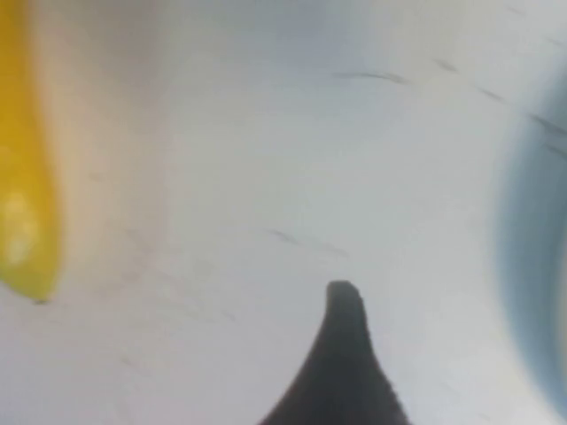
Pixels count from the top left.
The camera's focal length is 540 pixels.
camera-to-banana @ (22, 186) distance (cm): 19
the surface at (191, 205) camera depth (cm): 21
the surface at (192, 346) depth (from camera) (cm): 23
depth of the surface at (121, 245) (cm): 22
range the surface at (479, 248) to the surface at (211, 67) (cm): 12
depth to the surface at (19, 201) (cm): 19
